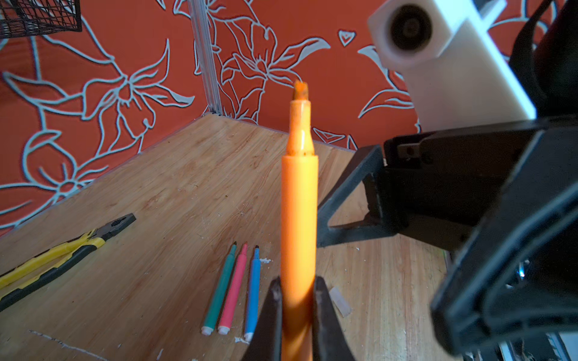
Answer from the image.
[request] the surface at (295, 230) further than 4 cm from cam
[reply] Yes
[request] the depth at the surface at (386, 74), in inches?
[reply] Roughly 20.6 in.
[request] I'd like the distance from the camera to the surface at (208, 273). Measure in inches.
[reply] The surface at (208, 273) sits about 12.4 in away.
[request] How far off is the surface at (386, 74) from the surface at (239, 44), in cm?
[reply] Close to 43.5 cm.
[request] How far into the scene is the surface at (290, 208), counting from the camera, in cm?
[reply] Roughly 7.7 cm.
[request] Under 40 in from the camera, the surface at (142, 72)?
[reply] Yes
